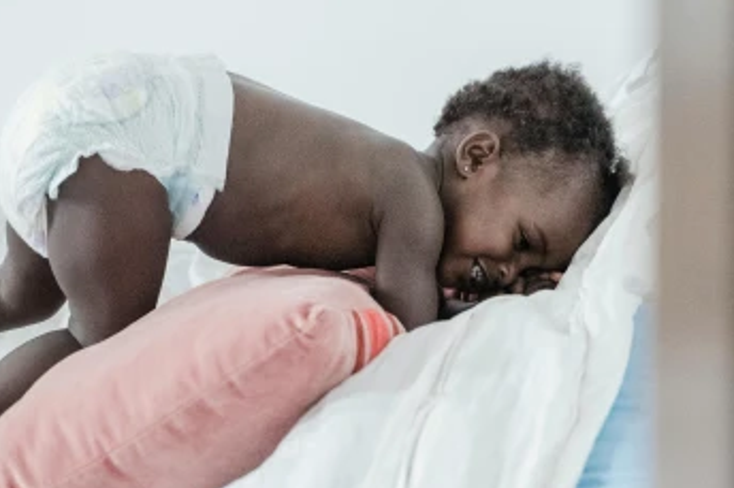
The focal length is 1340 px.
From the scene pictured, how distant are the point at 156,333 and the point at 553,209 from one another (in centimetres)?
56

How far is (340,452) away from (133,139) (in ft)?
1.86

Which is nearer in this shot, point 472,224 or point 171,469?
point 171,469

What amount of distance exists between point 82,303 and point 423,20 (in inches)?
39.5

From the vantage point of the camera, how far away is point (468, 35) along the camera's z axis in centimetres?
201

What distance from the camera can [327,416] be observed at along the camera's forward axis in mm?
789

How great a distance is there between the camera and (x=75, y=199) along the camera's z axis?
1.19 metres

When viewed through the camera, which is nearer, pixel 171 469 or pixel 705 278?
pixel 705 278

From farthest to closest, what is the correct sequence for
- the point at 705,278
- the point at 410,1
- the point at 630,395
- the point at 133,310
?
the point at 410,1 > the point at 133,310 > the point at 630,395 > the point at 705,278

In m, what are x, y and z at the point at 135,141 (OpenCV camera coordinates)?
(-0.22, -0.10, 1.23)

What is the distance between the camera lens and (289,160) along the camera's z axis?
1.32 meters

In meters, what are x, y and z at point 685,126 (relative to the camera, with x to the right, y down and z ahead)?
(0.05, -0.02, 0.23)

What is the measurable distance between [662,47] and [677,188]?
0.02 m

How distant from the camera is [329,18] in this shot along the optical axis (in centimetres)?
209

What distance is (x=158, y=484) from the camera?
0.83m

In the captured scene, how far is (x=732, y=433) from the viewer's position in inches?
9.0

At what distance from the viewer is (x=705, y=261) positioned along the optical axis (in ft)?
0.75

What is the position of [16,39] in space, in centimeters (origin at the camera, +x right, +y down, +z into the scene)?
(-61, -35, 228)

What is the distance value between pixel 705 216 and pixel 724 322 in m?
0.02

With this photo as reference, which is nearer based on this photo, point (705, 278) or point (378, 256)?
point (705, 278)

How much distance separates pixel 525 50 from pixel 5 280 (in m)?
0.92

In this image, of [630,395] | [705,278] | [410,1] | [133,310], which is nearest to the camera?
[705,278]

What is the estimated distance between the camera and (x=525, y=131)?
1382 mm
